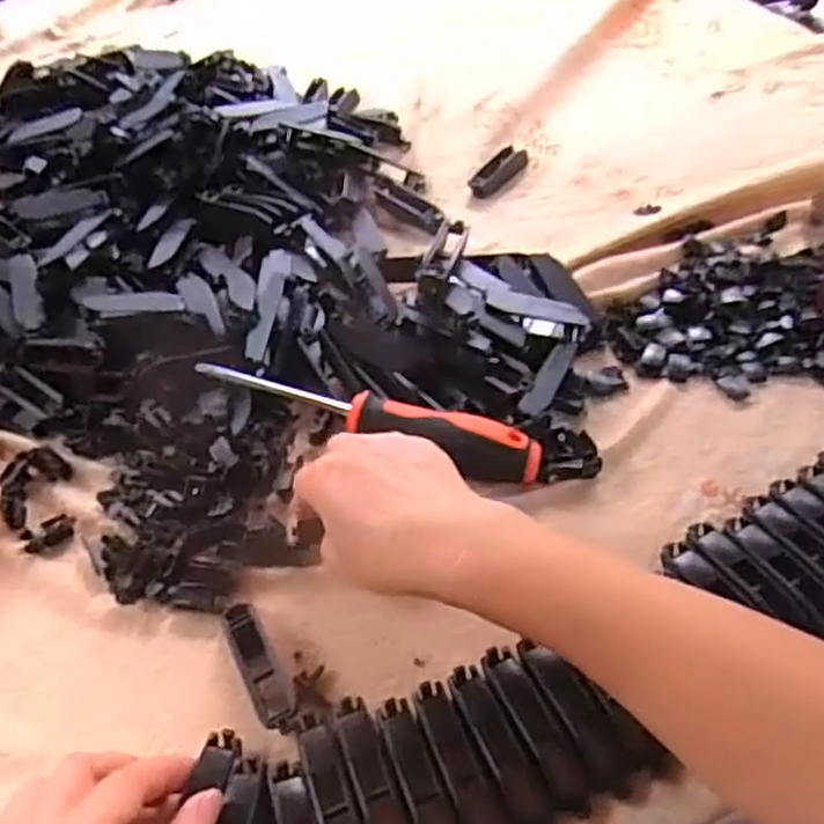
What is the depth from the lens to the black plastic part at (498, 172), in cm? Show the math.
Opposite edges: (474, 196), (526, 150)
Real size parallel to the image plane ≈ 5.8 cm
Apparent size = √((526 − 474)² + (196 − 150)²) = 69 px
Focal length ≈ 740 px
Depth = focal length × real size ÷ apparent size = 740 × 5.8 ÷ 69 = 62.2 cm
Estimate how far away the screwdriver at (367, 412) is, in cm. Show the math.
Opposite edges: (195, 369), (541, 467)
Real size parallel to the image plane ≈ 20.5 cm
Apparent size = √((541 − 195)² + (467 − 369)²) = 360 px
Depth = focal length × real size ÷ apparent size = 740 × 20.5 ÷ 360 = 42.1 cm
